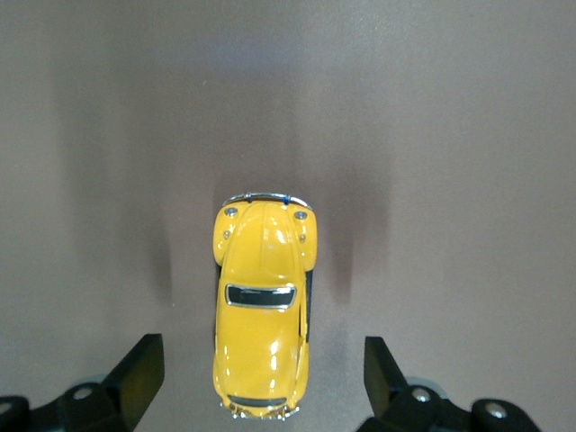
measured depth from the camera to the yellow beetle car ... 145 mm
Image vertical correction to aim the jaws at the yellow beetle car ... Up
